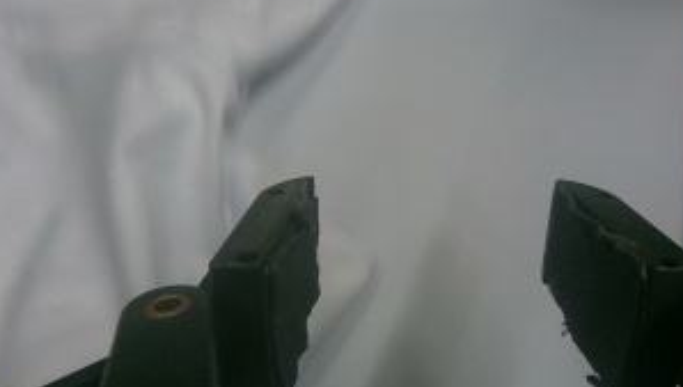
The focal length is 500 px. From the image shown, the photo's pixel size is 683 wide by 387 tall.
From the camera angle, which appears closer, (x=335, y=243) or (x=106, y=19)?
(x=335, y=243)

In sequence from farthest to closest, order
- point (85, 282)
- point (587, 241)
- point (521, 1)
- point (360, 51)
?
point (521, 1)
point (360, 51)
point (85, 282)
point (587, 241)

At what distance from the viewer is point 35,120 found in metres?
0.183

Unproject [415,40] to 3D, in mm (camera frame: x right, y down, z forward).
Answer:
(33, -66, 213)

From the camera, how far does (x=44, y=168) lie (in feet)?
0.567

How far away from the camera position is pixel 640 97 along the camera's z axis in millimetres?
200

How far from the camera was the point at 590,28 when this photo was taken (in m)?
0.223

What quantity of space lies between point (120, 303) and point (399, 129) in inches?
4.28

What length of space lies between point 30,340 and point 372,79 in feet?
0.464

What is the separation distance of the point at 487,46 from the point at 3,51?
191 mm

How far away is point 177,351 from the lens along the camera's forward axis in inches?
2.47

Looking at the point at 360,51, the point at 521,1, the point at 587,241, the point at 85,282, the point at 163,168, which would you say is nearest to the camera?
the point at 587,241

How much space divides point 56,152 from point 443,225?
0.434 feet

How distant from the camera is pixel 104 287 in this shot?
0.151 meters

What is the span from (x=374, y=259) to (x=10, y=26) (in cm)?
17.1

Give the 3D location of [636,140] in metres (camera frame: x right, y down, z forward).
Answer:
(0.117, -0.021, 0.187)

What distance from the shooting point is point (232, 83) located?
19.5cm

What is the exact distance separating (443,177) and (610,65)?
0.103 meters

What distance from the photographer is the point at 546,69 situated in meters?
0.207

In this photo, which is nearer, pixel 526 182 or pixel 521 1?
pixel 526 182

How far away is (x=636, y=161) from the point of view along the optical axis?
0.594 ft

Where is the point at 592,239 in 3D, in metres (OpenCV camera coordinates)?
(0.043, 0.008, 0.081)

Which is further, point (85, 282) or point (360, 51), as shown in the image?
point (360, 51)
